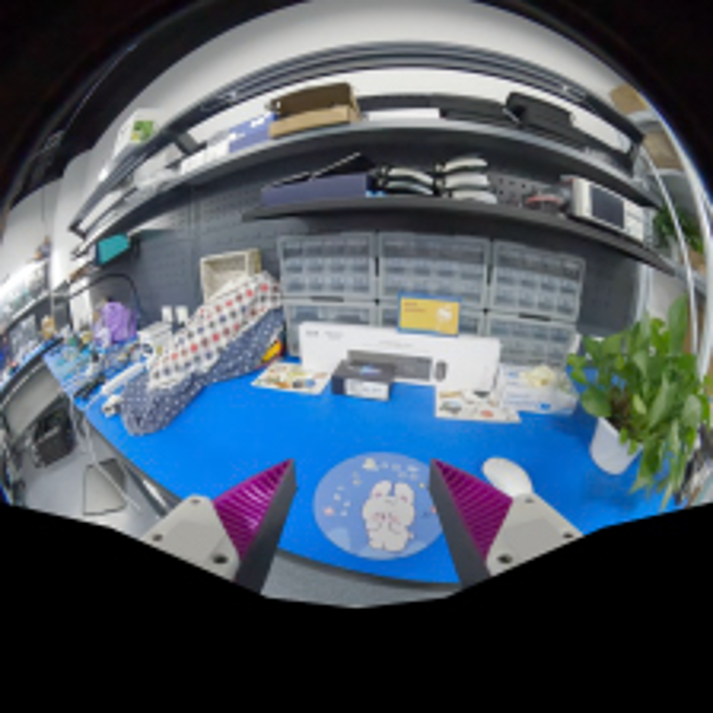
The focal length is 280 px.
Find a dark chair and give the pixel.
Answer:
(49, 431)

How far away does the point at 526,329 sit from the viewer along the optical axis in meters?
0.638

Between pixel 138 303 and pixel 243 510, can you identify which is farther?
pixel 138 303

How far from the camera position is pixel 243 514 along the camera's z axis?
0.093m

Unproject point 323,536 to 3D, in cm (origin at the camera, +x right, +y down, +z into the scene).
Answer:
(-4.9, 25.7, 33.4)

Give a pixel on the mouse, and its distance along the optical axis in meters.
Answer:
(507, 479), 0.373 meters

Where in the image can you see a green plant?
[654, 389]

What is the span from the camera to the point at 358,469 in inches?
17.90

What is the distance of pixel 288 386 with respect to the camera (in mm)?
723

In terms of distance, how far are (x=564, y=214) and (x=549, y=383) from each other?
0.404 m

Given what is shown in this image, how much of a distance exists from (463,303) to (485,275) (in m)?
0.095

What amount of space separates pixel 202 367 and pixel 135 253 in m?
1.217

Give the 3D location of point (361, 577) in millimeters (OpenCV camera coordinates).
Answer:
(5, 301, 285)

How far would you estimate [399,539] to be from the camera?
32.1 cm

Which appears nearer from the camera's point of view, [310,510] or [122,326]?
[310,510]

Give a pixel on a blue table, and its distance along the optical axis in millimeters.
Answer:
(319, 431), 558 millimeters

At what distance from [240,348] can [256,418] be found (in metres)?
0.254

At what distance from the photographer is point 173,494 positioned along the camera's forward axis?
374 millimetres

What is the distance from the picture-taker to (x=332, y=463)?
0.475 metres

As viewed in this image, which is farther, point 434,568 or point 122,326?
point 122,326

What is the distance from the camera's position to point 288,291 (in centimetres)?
79.2

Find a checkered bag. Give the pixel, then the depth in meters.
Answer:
(198, 345), 0.689 meters

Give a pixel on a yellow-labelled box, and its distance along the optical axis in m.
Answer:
(428,316), 0.638 m
